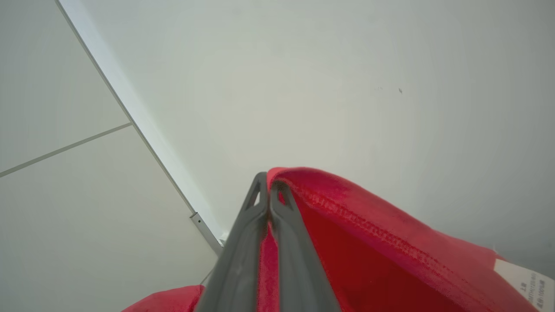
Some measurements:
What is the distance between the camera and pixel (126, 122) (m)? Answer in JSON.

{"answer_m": 0.701}

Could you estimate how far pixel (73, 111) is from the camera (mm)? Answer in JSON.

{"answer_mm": 596}

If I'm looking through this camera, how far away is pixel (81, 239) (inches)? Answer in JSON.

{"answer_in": 23.5}

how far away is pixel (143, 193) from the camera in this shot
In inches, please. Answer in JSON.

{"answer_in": 27.5}

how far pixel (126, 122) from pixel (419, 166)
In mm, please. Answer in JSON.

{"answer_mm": 828}

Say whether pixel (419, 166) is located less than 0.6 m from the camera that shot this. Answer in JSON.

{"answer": true}

